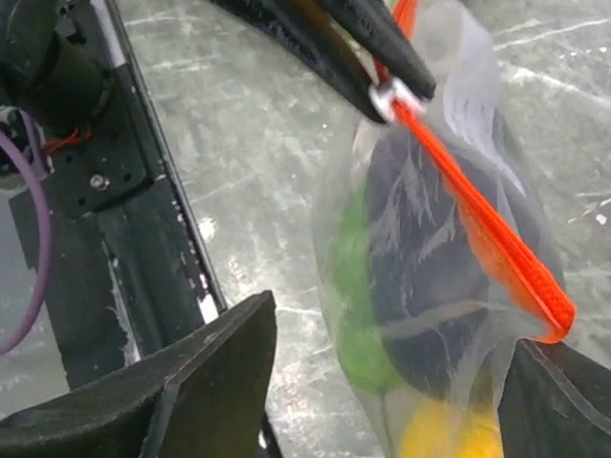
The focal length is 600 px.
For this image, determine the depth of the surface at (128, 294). Estimated at 46.2 centimeters.
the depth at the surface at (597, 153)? Close to 38.4 centimeters.
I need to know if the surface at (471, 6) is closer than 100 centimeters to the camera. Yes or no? yes
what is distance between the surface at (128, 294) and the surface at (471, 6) I'd say 33.5 centimeters.
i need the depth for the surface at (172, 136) Estimated at 49.5 centimeters.
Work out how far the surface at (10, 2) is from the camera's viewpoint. The depth is 40.4 centimeters.
